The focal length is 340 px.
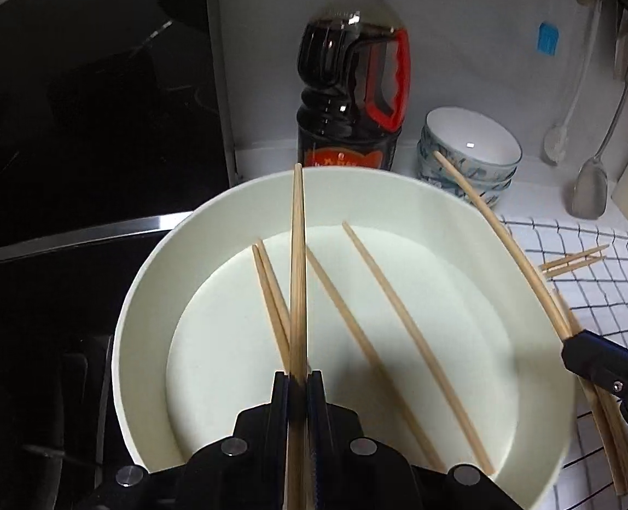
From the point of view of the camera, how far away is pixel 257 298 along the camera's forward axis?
0.823 ft

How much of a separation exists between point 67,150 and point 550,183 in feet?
2.203

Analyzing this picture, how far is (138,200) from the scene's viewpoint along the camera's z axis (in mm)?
318

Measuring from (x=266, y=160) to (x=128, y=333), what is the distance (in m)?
0.278

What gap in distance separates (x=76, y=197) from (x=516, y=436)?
0.460 m

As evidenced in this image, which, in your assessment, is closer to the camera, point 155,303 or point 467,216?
point 155,303

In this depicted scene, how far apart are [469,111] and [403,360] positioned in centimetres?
31.4

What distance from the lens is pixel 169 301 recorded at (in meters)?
0.219

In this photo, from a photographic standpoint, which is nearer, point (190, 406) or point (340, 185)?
point (190, 406)

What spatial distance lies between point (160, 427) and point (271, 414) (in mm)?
123

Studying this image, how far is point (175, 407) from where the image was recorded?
0.616 ft

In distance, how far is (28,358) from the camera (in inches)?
6.95

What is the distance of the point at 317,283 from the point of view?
0.264m

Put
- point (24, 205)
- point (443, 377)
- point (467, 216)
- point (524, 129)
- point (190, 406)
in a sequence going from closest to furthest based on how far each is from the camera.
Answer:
point (190, 406), point (443, 377), point (467, 216), point (24, 205), point (524, 129)

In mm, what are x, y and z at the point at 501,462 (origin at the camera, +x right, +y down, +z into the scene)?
(131, 135, 169)

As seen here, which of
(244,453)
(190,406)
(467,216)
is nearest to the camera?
(244,453)

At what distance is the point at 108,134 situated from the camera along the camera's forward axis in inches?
10.14

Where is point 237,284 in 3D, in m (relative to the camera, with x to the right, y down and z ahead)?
(-0.060, 0.022, 0.259)

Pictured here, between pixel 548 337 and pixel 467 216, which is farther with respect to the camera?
pixel 467 216

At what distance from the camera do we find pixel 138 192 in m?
0.311

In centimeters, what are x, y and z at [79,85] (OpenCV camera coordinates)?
(-20.0, -15.8, 21.3)

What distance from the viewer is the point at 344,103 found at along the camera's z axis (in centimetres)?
26.6

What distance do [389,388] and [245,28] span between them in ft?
1.165
